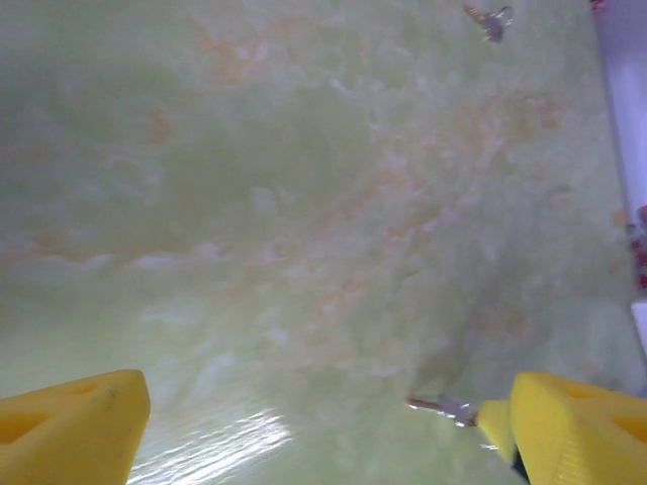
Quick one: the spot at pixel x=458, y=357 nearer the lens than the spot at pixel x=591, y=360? Yes
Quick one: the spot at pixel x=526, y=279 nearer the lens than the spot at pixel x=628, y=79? Yes
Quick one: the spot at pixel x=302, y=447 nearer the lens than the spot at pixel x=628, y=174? Yes
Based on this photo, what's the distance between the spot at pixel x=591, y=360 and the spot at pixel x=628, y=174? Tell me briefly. Close to 28.4 cm.
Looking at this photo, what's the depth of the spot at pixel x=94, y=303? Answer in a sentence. Its depth is about 14.9 cm.
